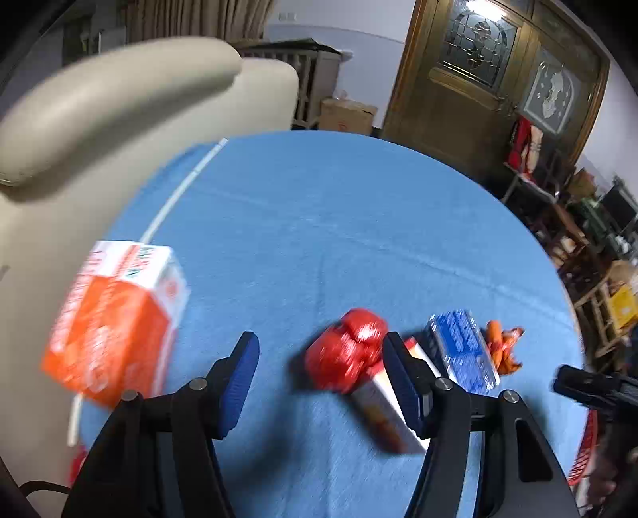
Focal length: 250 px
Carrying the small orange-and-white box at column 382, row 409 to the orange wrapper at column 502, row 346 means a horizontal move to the right in the frame.
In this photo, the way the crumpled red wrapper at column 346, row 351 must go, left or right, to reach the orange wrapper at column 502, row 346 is right.
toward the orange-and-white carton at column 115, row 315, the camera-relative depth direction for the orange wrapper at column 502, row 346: closer
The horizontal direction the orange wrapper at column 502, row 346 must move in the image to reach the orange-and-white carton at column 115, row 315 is left.
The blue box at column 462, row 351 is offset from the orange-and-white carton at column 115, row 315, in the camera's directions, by 250 millimeters right, 42 millimeters down and 69 millimeters forward.
